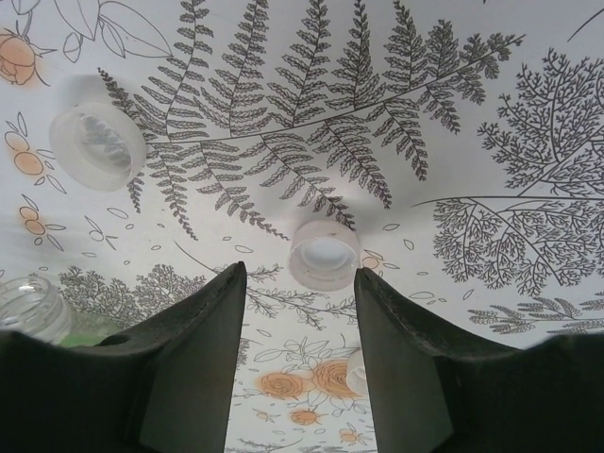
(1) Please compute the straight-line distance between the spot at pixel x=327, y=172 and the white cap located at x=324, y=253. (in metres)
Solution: 0.038 metres
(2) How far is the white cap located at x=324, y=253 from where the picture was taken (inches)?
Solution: 6.5 inches
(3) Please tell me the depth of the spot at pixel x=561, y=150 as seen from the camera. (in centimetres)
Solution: 13.1 centimetres
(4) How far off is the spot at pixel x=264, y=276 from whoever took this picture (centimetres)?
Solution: 18.2 centimetres
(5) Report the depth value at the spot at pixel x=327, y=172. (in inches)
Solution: 5.7 inches
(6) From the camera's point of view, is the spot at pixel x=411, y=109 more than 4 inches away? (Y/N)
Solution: Y
